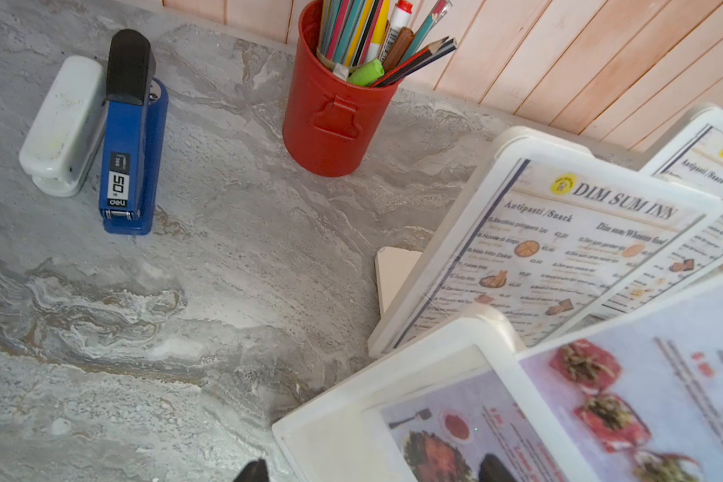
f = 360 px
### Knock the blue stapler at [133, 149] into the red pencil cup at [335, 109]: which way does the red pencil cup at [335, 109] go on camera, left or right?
right

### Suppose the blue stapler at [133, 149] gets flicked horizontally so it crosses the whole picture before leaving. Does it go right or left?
right

